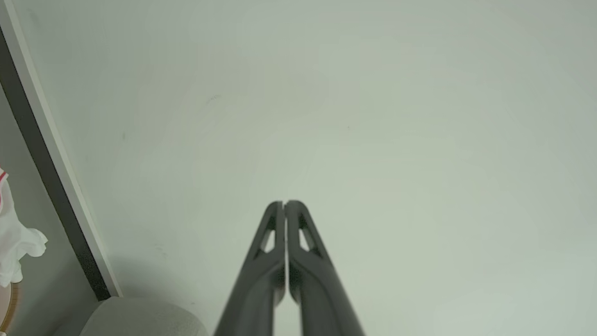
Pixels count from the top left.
nearer to lens (the point at 547,322 / the point at 342,128) ... The point at 342,128
nearer to lens (the point at 504,211 / the point at 45,58) ... The point at 45,58
distance from camera to the point at 444,141 ... 23.6 in
lens-to-point at 594,58 distance ... 20.7 in
